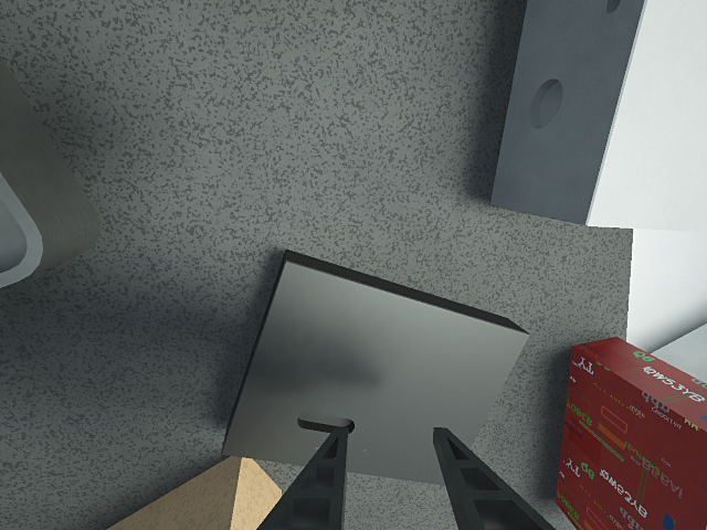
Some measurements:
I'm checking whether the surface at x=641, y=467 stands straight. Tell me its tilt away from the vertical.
0 degrees

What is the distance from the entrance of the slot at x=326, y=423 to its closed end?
0.6 centimeters

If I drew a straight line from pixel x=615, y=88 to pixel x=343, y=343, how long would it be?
13.2 centimeters

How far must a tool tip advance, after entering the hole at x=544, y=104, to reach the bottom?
0.5 centimeters

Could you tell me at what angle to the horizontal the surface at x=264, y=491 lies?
90 degrees

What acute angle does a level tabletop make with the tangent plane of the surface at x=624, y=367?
90 degrees

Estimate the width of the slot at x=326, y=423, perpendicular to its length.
1.0 centimeters

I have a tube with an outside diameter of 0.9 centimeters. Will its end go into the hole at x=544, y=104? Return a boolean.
True

